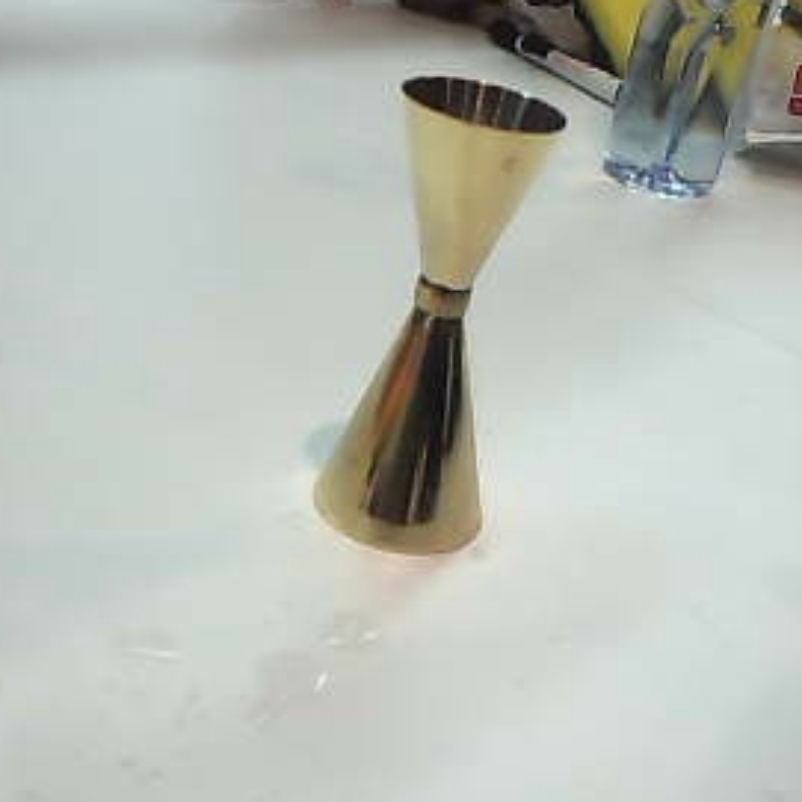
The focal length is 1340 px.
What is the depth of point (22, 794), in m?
0.282
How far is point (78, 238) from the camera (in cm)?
51.7
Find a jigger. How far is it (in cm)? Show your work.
Position in the image: (430, 321)
Edge pixels: (388, 552), (489, 83)
Size in pixels = √((489 − 388)² + (552 − 83)²) = 480 px
Physical size ≈ 13.1 cm
Distance from the camera = focal length × physical size / size in pixels = 1340 × 13.1 / 480 = 36.6 cm
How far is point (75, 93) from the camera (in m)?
0.652
